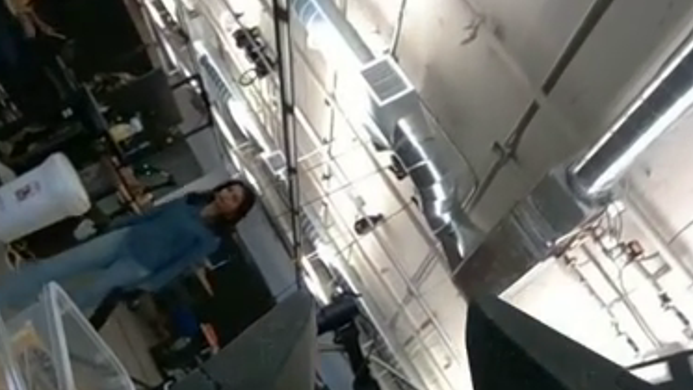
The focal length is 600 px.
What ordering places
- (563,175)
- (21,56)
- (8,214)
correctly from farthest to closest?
1. (21,56)
2. (8,214)
3. (563,175)

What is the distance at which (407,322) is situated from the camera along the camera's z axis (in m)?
5.259

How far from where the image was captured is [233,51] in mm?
5071

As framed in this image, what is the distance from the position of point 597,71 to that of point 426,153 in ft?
4.295

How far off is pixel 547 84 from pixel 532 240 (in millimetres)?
765

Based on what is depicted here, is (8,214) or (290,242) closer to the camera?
(8,214)

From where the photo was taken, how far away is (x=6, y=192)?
11.446ft

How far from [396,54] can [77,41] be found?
2.414 m

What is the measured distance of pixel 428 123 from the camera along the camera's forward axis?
384.6 cm

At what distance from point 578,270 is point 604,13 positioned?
4.761 feet

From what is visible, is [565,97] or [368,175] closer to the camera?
[565,97]

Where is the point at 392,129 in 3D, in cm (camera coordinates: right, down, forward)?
(29.0, -41.2, 381.4)

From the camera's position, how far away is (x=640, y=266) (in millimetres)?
2972

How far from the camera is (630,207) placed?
9.420 ft

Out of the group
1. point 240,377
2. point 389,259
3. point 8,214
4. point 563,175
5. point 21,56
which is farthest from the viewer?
point 389,259

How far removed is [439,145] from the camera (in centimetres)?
384.3

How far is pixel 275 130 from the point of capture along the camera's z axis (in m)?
5.104

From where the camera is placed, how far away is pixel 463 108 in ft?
12.139

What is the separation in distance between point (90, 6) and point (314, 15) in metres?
1.871

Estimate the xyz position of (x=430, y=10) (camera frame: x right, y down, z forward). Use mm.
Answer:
(485, -1074, 3542)

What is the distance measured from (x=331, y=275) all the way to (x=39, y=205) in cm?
258.1

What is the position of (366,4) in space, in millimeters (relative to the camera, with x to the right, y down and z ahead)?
(137, -1293, 4137)
